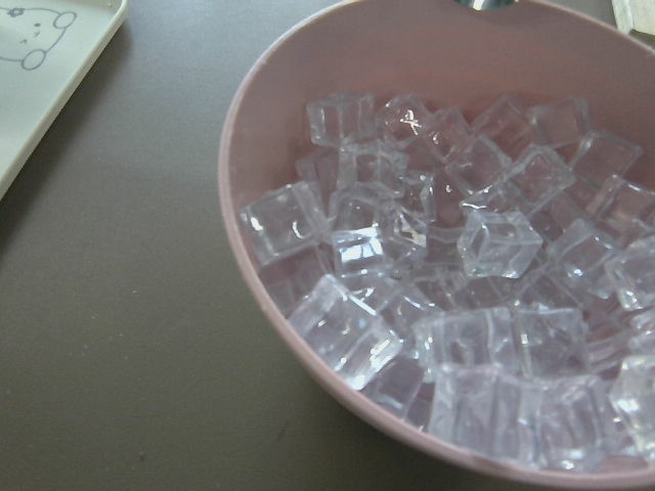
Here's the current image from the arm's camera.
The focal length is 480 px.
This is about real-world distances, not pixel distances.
dist point (x=212, y=150) to point (x=569, y=147)	0.186 m
point (x=569, y=147) depth (from camera)	0.229 m
farther item, point (x=12, y=420) vs point (x=5, y=55)	point (x=5, y=55)
point (x=212, y=150) range from camera	0.269 m
camera range to point (x=232, y=64)	0.301 m
point (x=580, y=116) z distance from camera	0.227 m
